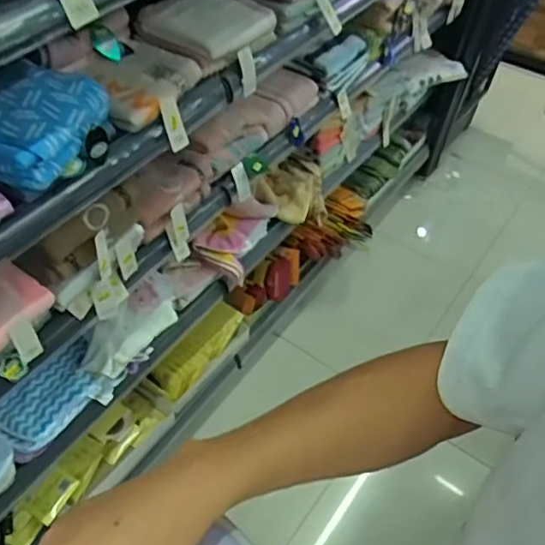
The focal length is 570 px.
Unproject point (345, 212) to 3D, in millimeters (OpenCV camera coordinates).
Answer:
(248, -206, 2008)

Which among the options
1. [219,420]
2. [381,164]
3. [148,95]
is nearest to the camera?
[148,95]

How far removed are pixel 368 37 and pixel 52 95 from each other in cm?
100.8

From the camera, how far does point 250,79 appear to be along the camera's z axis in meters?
1.06

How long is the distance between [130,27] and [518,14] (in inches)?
64.33

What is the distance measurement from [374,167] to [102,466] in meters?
1.44

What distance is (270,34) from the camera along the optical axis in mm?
1082

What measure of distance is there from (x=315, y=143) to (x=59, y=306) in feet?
3.37

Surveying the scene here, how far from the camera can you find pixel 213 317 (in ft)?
5.28

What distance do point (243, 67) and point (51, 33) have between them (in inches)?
17.63

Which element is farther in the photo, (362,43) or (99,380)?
(362,43)

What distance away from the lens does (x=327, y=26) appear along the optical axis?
1248mm

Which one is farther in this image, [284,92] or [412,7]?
[412,7]

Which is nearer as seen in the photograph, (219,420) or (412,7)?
(412,7)

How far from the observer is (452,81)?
2205 millimetres

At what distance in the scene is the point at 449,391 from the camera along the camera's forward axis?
0.40 metres

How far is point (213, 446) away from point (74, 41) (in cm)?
77.3

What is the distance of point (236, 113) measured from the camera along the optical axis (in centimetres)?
121.2

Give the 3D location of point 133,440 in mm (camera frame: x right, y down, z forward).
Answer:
(-353, 425, 1419)

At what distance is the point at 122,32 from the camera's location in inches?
39.48

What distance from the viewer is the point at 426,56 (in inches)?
79.56

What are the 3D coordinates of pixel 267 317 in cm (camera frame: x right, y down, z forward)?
(-1.6, 13.5, 171.7)

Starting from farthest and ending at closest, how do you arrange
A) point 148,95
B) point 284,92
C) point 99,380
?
point 284,92 > point 99,380 > point 148,95
